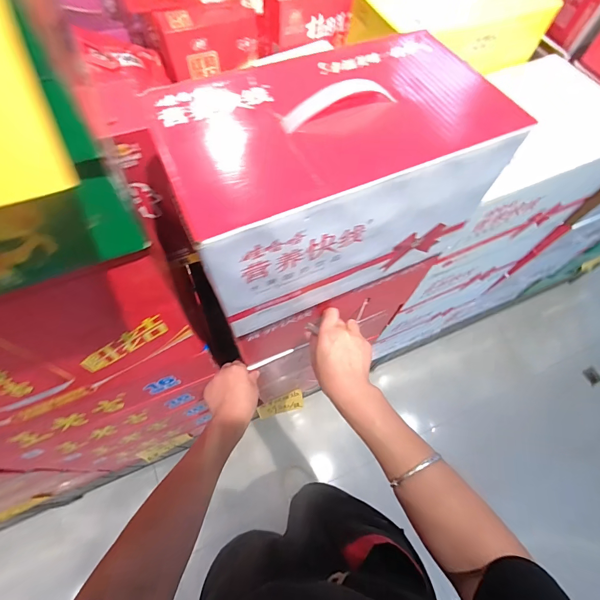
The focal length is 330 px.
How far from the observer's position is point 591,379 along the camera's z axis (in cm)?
142.9

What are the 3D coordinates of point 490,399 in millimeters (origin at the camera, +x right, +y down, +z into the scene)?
(928, 486, 1628)

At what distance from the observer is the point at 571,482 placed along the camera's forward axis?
151.1cm

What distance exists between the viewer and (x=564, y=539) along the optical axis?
4.873ft

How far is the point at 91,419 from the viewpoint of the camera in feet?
1.860

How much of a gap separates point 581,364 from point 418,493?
1.534 metres

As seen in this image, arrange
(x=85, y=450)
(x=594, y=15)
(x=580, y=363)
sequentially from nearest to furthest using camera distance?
1. (x=594, y=15)
2. (x=85, y=450)
3. (x=580, y=363)

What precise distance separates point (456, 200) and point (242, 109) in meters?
0.234

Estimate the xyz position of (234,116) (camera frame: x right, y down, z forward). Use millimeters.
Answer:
(-58, -163, 297)

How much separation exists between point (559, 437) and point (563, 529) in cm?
40.8

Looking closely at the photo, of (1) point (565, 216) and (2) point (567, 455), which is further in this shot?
(2) point (567, 455)

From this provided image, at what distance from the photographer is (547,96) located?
1.882ft

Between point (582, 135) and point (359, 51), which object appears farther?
point (582, 135)

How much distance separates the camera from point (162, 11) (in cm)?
106.0

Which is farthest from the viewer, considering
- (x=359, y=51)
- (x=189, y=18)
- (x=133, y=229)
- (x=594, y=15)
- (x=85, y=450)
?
(x=189, y=18)

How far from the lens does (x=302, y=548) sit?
461 mm

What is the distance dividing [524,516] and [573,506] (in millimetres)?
205

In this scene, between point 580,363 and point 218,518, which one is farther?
point 580,363

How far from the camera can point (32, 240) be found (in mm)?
238

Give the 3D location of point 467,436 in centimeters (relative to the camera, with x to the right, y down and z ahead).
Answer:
(84.9, 69.4, 169.8)

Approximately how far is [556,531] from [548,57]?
6.203 ft

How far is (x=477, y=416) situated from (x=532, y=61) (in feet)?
5.088

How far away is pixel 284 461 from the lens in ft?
4.126
